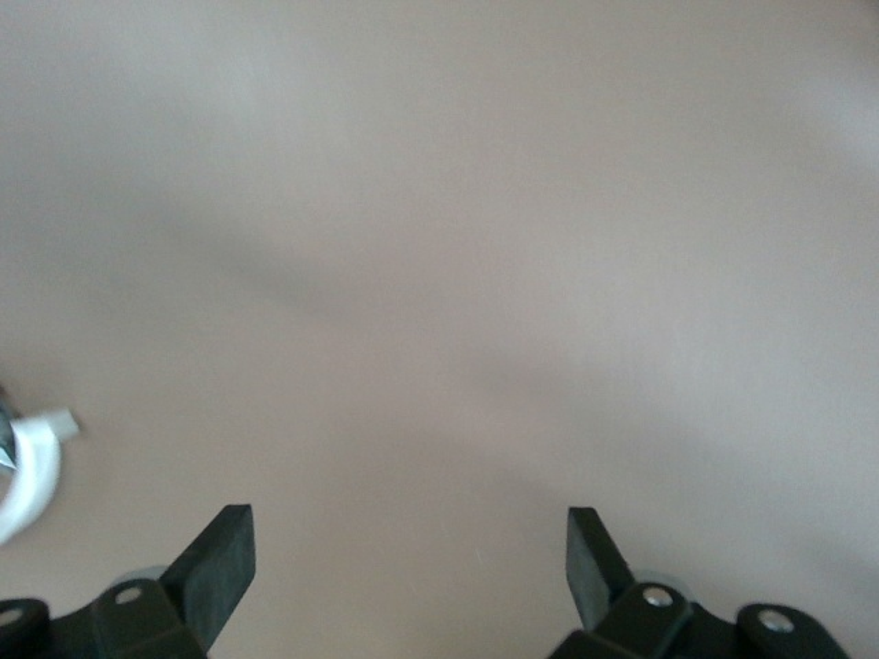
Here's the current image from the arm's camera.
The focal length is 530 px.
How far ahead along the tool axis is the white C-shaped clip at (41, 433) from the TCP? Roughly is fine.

0.21 m

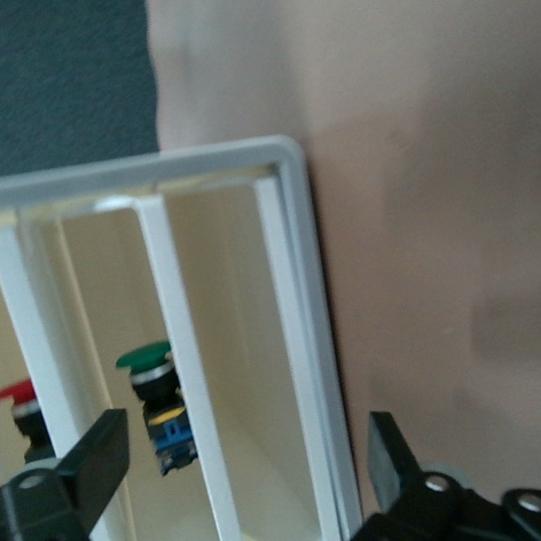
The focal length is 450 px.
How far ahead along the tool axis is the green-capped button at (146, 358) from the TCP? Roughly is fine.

0.11 m

